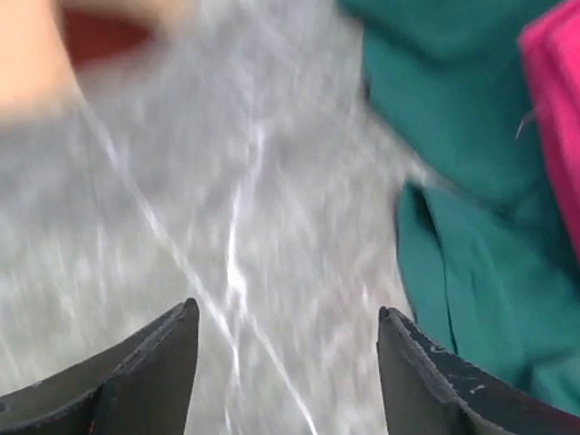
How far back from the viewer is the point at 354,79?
0.543 meters

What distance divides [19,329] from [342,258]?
8.96 inches

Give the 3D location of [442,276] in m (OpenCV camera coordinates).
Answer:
(0.130, 0.050, 0.438)

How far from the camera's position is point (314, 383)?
339 millimetres

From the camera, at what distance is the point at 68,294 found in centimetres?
30.5

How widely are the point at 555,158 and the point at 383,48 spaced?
0.742ft

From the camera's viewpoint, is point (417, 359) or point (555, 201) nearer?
point (417, 359)

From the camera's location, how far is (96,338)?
0.297m

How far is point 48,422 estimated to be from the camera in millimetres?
67

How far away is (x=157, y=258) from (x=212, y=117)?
140mm

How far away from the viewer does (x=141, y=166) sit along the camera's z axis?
1.229 feet

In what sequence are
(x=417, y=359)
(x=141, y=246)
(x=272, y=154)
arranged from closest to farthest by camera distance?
(x=417, y=359), (x=141, y=246), (x=272, y=154)

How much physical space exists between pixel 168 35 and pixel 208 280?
232 mm

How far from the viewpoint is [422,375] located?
0.091m

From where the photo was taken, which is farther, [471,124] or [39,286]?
[471,124]

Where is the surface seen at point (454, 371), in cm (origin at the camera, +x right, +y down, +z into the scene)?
(3.0, 2.8, 9.3)

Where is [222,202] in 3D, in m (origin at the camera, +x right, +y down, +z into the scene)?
(-0.049, -0.010, 0.387)

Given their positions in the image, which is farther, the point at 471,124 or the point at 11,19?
the point at 471,124

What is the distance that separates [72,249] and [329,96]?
28.8 centimetres

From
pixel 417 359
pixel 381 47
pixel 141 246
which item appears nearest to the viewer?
pixel 417 359

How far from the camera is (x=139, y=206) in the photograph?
14.04 inches

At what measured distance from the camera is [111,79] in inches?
15.99

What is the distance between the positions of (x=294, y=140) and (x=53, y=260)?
224mm
